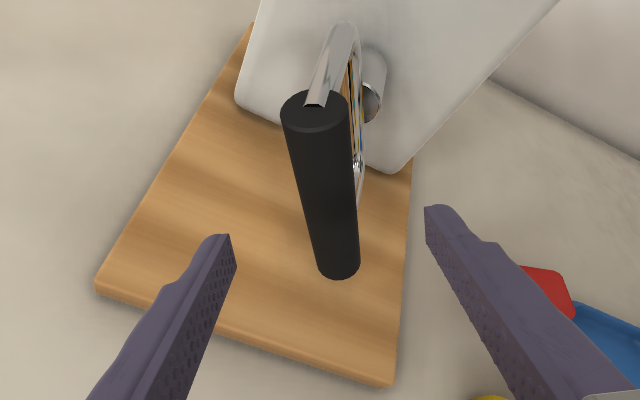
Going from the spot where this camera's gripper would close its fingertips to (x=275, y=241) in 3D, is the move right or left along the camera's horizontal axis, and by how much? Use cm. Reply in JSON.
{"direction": "left", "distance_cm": 3.5}

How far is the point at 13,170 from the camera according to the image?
0.26 metres

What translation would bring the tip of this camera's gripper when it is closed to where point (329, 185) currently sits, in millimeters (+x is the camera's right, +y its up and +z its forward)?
(1, 22, 7)

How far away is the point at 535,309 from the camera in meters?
0.09

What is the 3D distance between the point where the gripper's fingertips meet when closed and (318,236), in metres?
0.04

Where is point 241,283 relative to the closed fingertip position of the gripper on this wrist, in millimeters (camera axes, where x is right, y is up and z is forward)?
(-54, -39, 91)

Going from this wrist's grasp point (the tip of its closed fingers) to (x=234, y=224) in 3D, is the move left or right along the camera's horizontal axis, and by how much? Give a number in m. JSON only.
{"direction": "left", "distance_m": 0.063}

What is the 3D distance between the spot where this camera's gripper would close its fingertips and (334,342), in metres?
0.12

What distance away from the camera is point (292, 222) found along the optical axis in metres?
0.30

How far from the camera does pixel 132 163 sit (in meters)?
0.29

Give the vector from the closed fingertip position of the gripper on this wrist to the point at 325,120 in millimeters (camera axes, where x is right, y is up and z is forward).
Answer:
(-1, 46, -15)

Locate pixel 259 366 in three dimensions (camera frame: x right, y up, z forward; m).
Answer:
(-0.039, -0.107, 0.255)

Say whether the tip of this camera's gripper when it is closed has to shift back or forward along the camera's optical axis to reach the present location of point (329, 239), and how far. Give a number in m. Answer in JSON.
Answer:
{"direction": "forward", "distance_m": 0.039}

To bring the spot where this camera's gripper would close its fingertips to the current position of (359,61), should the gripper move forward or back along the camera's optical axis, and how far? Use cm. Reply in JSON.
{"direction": "forward", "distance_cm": 5.8}

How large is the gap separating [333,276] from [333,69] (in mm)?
121

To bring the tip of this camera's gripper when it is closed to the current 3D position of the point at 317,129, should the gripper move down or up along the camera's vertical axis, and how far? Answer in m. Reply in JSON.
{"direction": "up", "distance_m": 0.043}

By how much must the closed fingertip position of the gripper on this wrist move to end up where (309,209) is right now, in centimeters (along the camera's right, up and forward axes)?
(-0.8, 1.1, 2.4)

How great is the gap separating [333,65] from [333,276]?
0.401 ft

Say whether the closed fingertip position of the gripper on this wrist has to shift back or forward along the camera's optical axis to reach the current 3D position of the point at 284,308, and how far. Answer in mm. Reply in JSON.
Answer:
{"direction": "forward", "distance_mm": 93}

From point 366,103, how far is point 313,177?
100 millimetres
